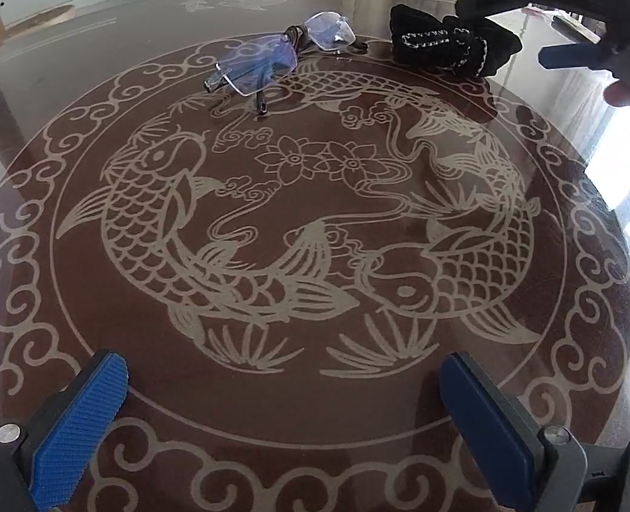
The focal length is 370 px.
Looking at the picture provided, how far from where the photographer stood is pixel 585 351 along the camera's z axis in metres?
0.123

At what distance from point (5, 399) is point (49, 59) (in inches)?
12.20

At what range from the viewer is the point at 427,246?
0.146 meters

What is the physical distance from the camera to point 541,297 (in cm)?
13.6

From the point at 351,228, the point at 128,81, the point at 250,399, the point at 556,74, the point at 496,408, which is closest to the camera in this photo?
the point at 496,408

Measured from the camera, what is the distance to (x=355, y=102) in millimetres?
202

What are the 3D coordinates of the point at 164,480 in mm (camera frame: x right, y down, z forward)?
(-43, 68, 90)

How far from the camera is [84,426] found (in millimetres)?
76

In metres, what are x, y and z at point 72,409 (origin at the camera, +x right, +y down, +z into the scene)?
(-0.059, 0.039, 0.072)

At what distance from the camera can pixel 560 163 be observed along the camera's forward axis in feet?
0.630

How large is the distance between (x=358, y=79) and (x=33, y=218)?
20.6 centimetres

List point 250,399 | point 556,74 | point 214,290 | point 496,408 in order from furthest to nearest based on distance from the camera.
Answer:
1. point 556,74
2. point 214,290
3. point 250,399
4. point 496,408

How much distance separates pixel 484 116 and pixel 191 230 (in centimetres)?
19.0

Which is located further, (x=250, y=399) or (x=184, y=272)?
(x=184, y=272)

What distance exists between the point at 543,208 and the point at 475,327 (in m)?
0.088

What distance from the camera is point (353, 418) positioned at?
107 millimetres

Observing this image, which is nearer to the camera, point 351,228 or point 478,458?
point 478,458

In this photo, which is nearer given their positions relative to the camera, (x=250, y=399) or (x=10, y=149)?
(x=250, y=399)

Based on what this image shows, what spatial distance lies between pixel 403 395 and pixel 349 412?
1.9 cm

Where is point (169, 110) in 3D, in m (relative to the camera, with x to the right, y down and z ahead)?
(-0.082, -0.083, 0.189)

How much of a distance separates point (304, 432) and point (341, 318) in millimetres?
41

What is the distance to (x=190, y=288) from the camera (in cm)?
12.8

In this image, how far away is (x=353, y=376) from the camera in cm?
11.5
